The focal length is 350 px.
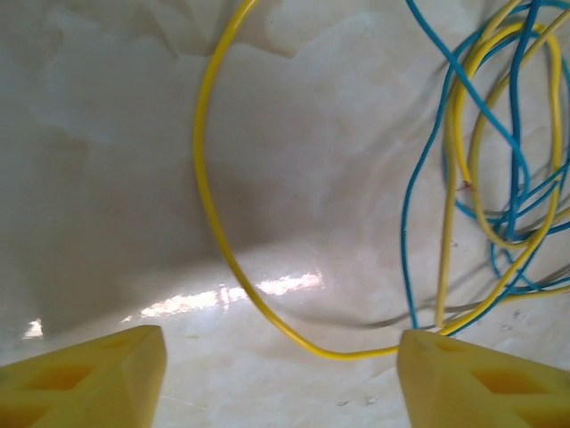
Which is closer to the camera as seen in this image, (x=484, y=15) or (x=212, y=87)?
(x=212, y=87)

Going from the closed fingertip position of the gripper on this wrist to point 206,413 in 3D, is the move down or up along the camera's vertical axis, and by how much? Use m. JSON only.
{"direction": "down", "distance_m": 0.037}

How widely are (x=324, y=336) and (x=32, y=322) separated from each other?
0.099 metres

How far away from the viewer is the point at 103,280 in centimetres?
10.1

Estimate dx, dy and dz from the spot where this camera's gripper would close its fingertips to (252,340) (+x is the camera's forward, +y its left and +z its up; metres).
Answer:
(0.033, 0.010, -0.010)

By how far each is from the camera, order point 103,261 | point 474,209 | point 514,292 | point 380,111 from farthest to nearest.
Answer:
point 514,292 → point 474,209 → point 380,111 → point 103,261

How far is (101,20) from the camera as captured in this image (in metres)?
0.086

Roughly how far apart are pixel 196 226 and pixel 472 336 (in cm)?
15.6

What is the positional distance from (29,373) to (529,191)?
0.666ft

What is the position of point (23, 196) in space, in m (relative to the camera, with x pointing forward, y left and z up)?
(0.088, 0.065, 0.005)

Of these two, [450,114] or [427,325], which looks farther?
[427,325]

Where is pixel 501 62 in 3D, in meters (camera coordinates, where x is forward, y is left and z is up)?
(0.141, -0.091, 0.063)

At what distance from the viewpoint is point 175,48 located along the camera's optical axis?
9.4 centimetres

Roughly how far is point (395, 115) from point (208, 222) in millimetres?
77

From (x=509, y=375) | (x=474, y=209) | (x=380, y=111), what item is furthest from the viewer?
(x=474, y=209)

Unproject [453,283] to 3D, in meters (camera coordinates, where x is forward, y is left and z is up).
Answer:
(0.163, -0.082, -0.031)

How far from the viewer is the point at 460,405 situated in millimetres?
64

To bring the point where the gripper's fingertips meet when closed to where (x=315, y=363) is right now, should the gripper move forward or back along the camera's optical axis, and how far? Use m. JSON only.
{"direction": "forward", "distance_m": 0.048}

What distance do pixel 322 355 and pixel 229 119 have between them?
0.317 ft

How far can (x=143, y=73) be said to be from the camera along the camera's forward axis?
9.2 cm

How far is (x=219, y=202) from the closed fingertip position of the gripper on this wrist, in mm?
46

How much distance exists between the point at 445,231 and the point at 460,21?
0.269 ft

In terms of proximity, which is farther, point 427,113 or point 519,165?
point 519,165

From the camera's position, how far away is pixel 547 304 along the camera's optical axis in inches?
7.92

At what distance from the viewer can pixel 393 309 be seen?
15.1cm

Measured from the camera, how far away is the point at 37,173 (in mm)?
88

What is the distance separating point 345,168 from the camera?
12.4 cm
